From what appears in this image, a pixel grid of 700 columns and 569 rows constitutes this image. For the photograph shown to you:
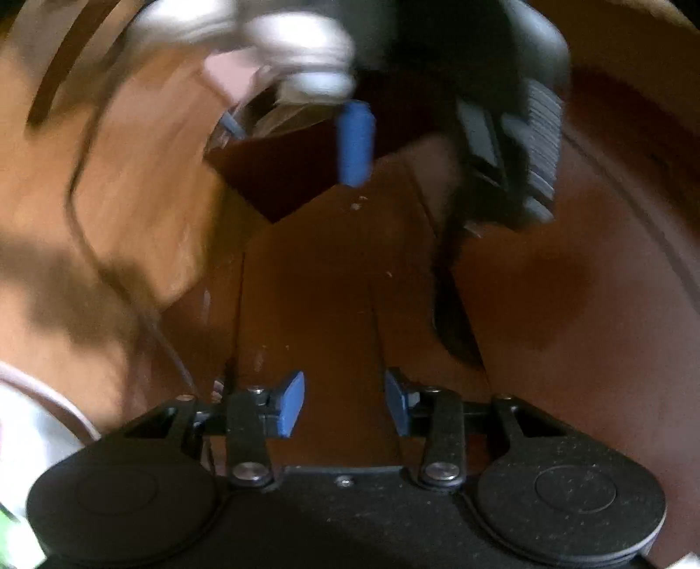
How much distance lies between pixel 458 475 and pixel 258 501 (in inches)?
1.50

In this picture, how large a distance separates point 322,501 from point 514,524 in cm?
3.4

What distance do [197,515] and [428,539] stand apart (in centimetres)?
3.8

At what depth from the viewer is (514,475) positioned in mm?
54

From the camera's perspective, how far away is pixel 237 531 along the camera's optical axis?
4.3 cm

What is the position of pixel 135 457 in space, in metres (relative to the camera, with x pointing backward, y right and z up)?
(-0.056, -0.045, -0.032)

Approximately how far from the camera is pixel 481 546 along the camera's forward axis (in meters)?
0.039

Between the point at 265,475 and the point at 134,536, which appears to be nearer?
the point at 134,536

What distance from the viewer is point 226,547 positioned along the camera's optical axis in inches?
1.54

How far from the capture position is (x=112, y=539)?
0.033 meters

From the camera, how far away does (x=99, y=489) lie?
1.70 inches

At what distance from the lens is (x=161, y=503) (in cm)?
4.5

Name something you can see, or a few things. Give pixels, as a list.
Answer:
- dark slot handle (455, 324)
- pale cable (48, 394)

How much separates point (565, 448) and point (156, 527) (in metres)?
0.083

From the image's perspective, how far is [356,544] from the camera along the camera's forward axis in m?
0.042

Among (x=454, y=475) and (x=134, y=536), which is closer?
(x=134, y=536)

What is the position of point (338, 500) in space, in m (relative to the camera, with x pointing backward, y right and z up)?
(-0.052, -0.001, -0.034)
